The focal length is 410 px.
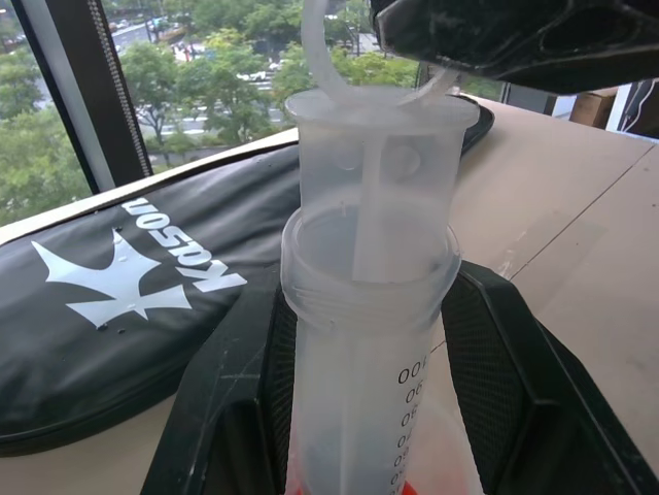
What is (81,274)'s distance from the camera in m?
0.238

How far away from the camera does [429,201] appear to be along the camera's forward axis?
0.260ft

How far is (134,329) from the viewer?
21.2 centimetres

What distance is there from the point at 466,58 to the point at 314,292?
4.8 centimetres

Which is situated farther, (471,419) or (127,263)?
(127,263)

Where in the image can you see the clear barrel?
(366,310)

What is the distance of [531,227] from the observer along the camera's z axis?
0.344 metres

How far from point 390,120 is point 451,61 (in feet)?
0.044

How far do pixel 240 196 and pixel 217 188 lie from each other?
20 millimetres

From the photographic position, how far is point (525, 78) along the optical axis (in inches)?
2.42

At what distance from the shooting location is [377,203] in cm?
7.6

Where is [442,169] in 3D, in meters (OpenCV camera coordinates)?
(0.022, -0.015, 0.077)

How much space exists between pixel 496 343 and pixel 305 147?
0.162ft

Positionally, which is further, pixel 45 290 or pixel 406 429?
pixel 45 290

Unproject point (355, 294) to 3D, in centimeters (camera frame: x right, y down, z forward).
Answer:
(0.5, 0.9, 7.9)

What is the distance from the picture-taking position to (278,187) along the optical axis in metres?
0.304

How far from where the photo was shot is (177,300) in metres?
0.224

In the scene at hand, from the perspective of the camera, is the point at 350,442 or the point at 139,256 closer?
the point at 350,442
